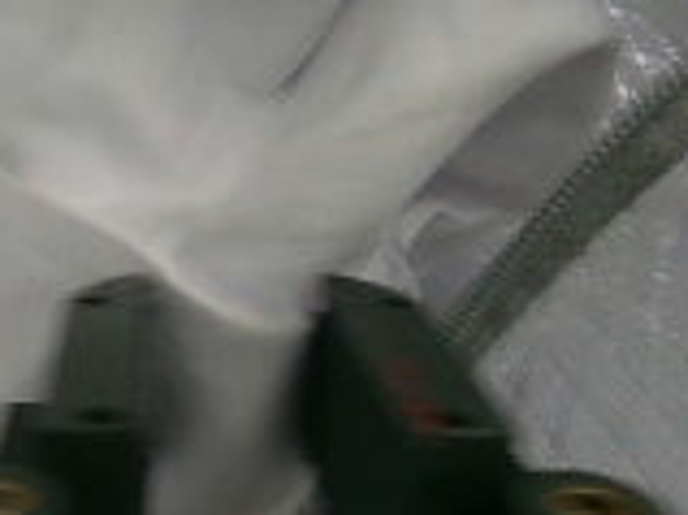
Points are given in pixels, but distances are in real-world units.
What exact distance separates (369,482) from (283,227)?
0.036 meters

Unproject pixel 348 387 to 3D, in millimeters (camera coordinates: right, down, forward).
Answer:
(0, 12, 90)

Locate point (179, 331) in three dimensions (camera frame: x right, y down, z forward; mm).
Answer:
(-18, 8, 100)

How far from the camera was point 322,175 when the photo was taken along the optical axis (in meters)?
0.115

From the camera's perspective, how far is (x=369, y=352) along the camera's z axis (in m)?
0.089

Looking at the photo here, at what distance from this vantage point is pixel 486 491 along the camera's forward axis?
0.078m

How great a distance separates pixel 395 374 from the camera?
86 mm

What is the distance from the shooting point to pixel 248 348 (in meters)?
0.101

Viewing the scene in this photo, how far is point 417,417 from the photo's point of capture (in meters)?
0.080

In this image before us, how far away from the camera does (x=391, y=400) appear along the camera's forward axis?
0.269ft

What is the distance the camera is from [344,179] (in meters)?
0.116
